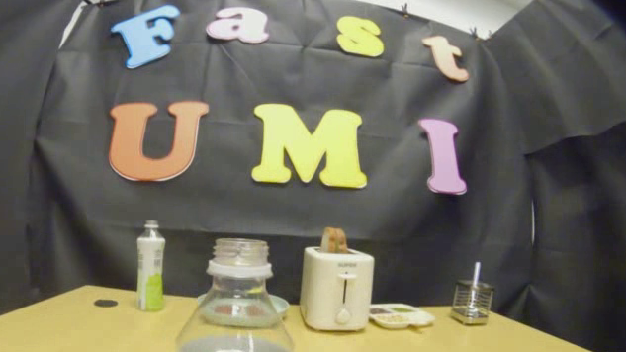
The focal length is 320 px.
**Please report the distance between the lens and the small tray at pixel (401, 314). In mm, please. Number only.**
647

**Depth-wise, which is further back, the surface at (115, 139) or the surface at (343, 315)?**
surface at (115, 139)

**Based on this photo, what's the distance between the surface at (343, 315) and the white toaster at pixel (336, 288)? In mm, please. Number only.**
63

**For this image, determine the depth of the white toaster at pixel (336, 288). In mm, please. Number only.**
560

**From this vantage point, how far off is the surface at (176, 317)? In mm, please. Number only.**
536

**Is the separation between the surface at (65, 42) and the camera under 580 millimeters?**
No

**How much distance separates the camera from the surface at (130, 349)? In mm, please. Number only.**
329

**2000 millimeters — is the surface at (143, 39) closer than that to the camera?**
Yes

